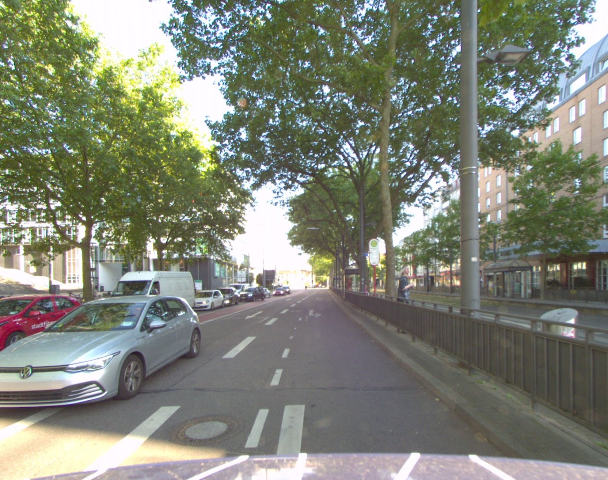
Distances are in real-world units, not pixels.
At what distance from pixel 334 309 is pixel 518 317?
10041mm

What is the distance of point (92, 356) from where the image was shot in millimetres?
4245

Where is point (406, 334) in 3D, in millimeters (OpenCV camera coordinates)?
(2495, 2335, 7943)

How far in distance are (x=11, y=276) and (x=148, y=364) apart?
66.4 m

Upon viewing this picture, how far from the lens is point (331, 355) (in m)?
7.47

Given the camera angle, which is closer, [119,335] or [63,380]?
[63,380]

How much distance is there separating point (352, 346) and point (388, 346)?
1119 millimetres

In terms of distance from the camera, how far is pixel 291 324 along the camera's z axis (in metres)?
13.8

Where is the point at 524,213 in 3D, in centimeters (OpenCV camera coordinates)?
(1694, -187, 2626)

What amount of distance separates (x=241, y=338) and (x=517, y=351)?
8356mm

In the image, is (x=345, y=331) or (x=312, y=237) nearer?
(x=345, y=331)

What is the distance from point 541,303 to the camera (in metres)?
20.2

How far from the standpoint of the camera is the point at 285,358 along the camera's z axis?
740 centimetres

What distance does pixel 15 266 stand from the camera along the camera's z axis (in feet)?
202

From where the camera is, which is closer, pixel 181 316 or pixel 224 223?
pixel 181 316

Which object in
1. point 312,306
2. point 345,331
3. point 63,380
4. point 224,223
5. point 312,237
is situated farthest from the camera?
point 312,237

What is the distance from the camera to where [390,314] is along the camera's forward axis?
31.7 feet

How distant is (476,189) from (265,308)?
66.0 feet

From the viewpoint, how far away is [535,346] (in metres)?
3.26

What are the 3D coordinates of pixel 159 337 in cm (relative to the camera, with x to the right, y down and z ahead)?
(-236, 158, 519)

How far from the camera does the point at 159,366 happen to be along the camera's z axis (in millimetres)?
5411

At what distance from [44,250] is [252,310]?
56.0 feet

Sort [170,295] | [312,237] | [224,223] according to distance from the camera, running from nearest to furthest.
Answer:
1. [170,295]
2. [224,223]
3. [312,237]
